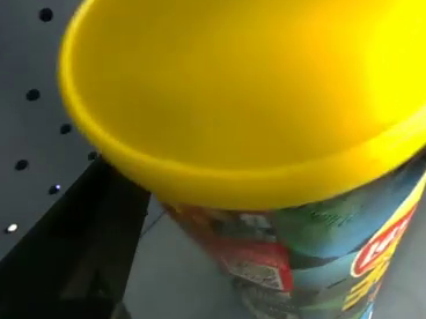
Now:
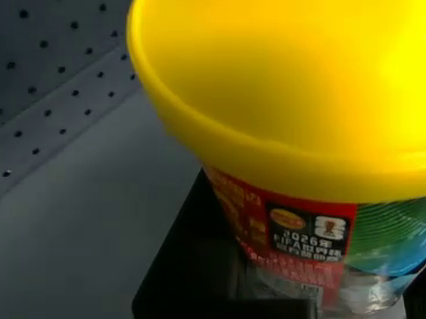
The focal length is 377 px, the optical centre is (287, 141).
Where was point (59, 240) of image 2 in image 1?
out of view
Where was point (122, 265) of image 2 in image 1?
out of view
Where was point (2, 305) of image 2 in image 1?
out of view
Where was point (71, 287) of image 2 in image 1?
out of view
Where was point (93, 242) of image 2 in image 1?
out of view
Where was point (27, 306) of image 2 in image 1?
out of view
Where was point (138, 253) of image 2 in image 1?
out of view
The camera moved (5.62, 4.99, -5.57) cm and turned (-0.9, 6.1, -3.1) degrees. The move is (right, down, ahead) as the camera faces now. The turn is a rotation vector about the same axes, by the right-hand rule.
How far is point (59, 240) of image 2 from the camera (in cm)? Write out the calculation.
Match in image 1: out of view, so can't triangulate
Estimated depth: about 26.9 cm
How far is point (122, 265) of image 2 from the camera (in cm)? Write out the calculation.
Match in image 1: out of view, so can't triangulate
Estimated depth: about 25.7 cm
